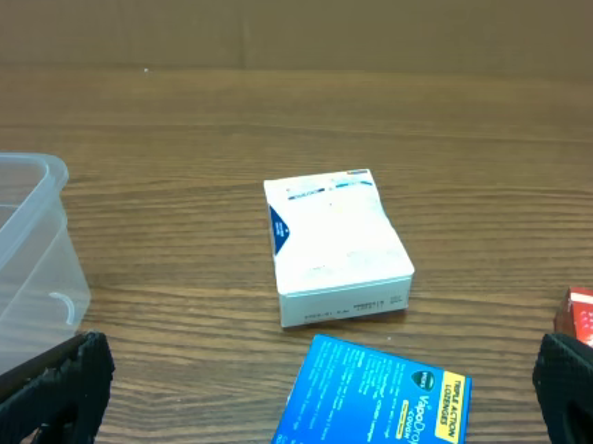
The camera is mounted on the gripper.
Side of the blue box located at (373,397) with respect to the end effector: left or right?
Right
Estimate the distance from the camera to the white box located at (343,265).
261 millimetres
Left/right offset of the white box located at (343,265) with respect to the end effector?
15 millimetres to the right
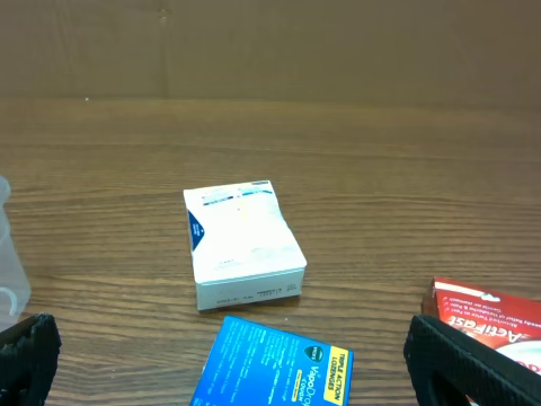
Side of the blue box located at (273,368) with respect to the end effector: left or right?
Right
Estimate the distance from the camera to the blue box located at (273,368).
208 millimetres
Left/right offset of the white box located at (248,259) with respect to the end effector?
15 millimetres to the right
